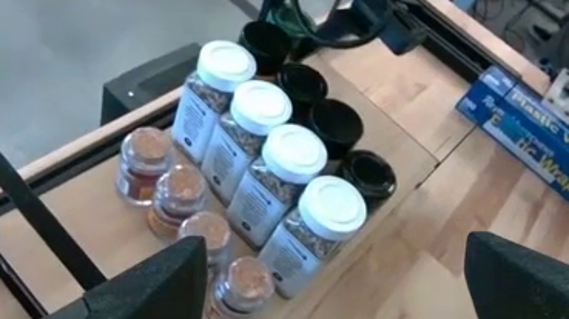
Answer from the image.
Suppose a detector swapped the horizontal pixel positions of the white-labelled jar @ (329, 216) and the white-topped jar @ (225, 62), with x growing rightward. Would the x-value it gives the white-topped jar @ (225, 62) be too large or too small?
Too large.

Looking through the wrist camera, on which side of the gripper would you not find the white-topped jar @ (225, 62): right or left?
Right.

